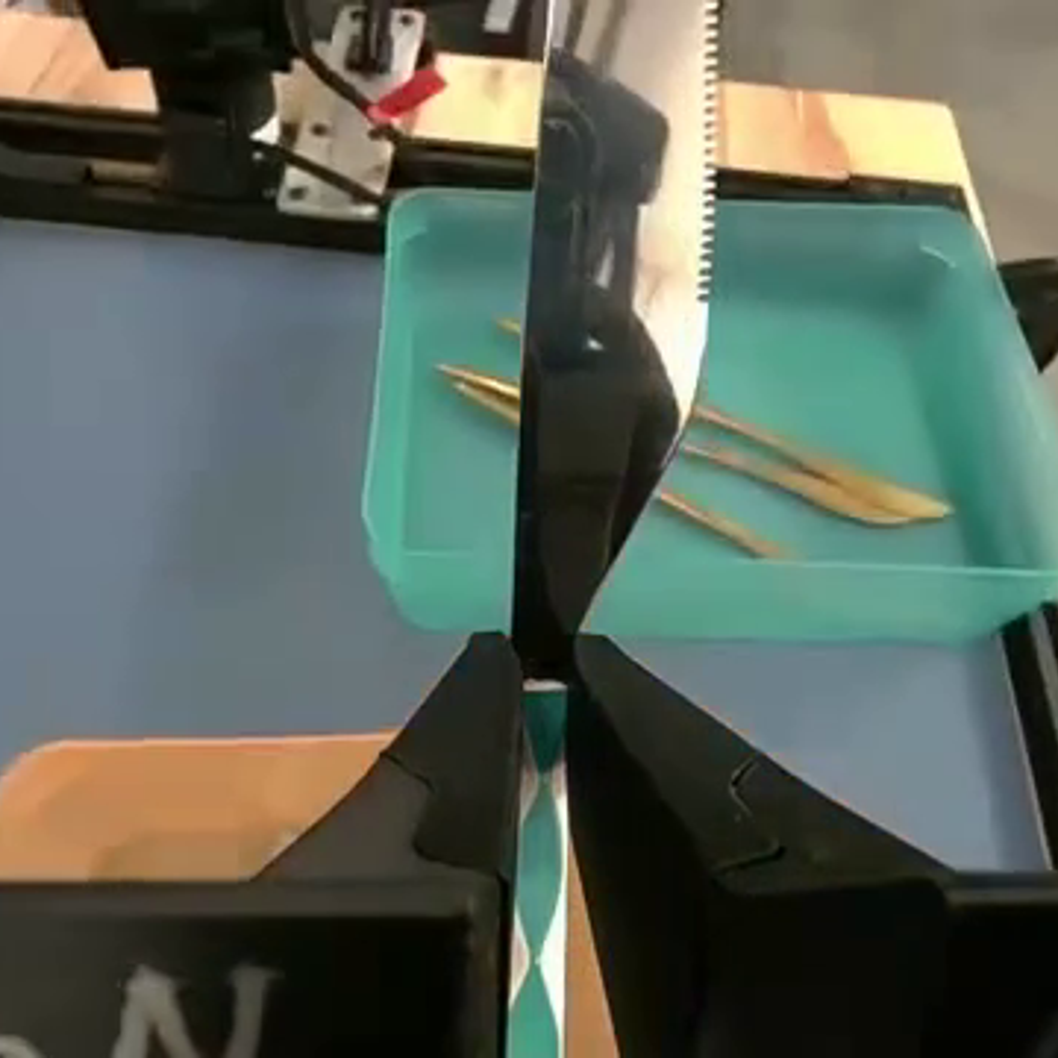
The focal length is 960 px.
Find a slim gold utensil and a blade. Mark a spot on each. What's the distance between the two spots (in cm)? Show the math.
Slim gold utensil: at (718, 524), depth ≈ 39.9 cm
Blade: at (627, 113), depth ≈ 9.1 cm
Difference across the image ≈ 9.7 cm
Depth difference = 39.9 - 9.1 = 30.8 cm
Total distance = sqrt(difference across the image^2 + depth difference^2) = sqrt(9.7^2 + 30.8^2) = 32.3 cm
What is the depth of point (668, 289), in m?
0.10
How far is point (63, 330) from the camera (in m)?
0.46
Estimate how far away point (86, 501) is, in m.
0.41
